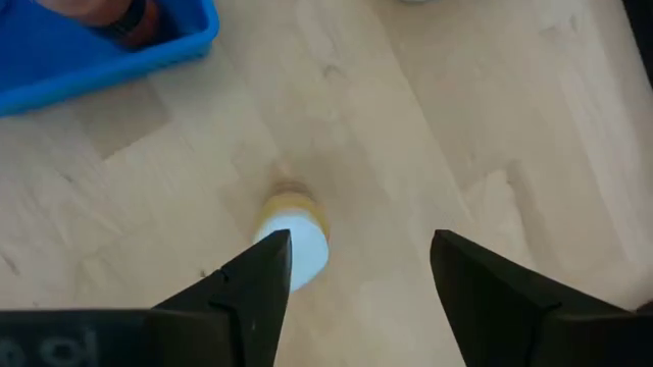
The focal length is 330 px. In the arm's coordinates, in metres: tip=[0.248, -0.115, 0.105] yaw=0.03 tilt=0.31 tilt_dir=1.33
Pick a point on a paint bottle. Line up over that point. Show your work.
Paint bottle: at (291, 212)
Where the gripper would land: (330, 203)
Error right in the picture ~ -0.023 m
Error up in the picture ~ 0.007 m (as if seen from straight overhead; perspective puts the point's pixel below the landing spot)
Picture right, in the arm's axes = (cos(yaw), sin(yaw)) = (cos(0.03), sin(0.03)) = (1.000, 0.030)
Picture up, in the arm's axes = (-sin(yaw), cos(yaw)) = (-0.030, 1.000)
Move = error right * picture right + error up * picture up = -0.023 * (1.000, 0.030) + 0.007 * (-0.030, 1.000) = (-0.023, 0.006) m
Goal = tip + move = (0.248, -0.115) + (-0.023, 0.006) = (0.225, -0.109) m
Distance to move = sqrt((-0.023)**2 + 0.006**2) = 0.024 m
Already lined up (within 0.02 m)? 0.024 >= 0.02, so no
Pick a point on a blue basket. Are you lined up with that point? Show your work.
Blue basket: at (62, 62)
Where the gripper would land: (330, 203)
Error right in the picture ~ -0.156 m
Error up in the picture ~ 0.084 m
Picture right, in the arm's axes = (cos(yaw), sin(yaw)) = (cos(0.03), sin(0.03)) = (1.000, 0.030)
Picture up, in the arm's axes = (-sin(yaw), cos(yaw)) = (-0.030, 1.000)
Move = error right * picture right + error up * picture up = -0.156 * (1.000, 0.030) + 0.084 * (-0.030, 1.000) = (-0.159, 0.079) m
Goal = tip + move = (0.248, -0.115) + (-0.159, 0.079) = (0.089, -0.036) m
Distance to move = sqrt((-0.159)**2 + 0.079**2) = 0.178 m
Lined up (within 0.02 m)? 0.178 >= 0.02, so no
